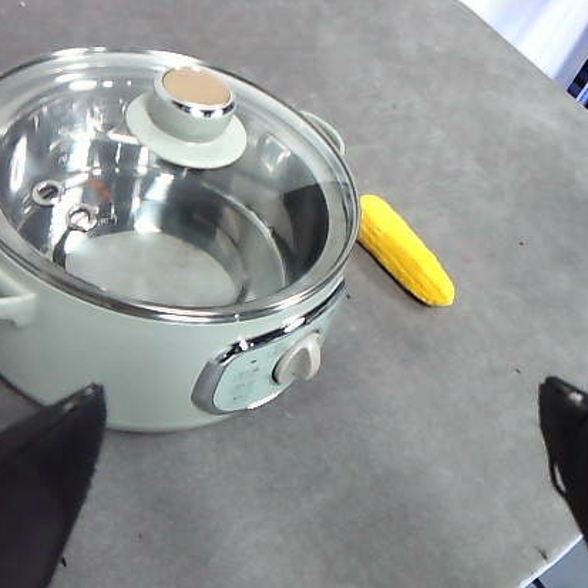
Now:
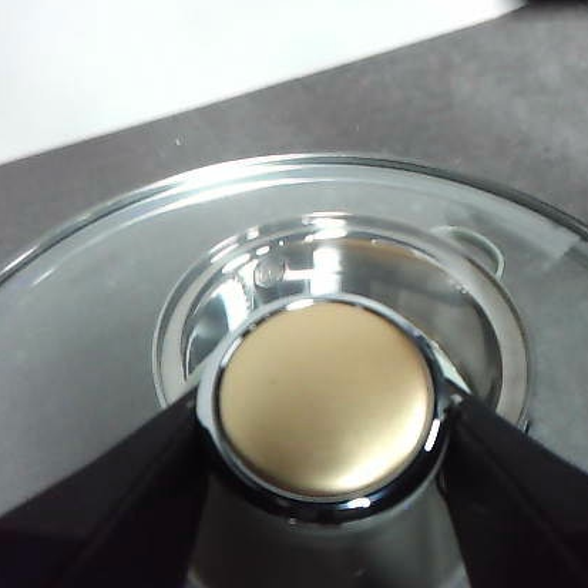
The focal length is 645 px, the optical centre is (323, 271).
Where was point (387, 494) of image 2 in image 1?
moved
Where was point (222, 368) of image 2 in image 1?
moved
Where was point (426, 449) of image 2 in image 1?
moved
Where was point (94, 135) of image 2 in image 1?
out of view
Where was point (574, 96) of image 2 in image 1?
[425, 70]
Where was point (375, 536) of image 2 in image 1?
moved
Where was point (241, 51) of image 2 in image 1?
out of view
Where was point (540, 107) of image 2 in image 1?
[394, 71]
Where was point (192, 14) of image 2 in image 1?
out of view
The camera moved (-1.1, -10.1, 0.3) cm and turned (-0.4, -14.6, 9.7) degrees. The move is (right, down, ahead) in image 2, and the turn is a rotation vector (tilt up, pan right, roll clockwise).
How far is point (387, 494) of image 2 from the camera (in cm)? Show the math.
Same point in image 1: it moved, so can't triangulate
Depth ~ 9.4 cm
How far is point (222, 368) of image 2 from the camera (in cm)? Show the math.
Same point in image 1: it moved, so can't triangulate
Depth ~ 10.8 cm
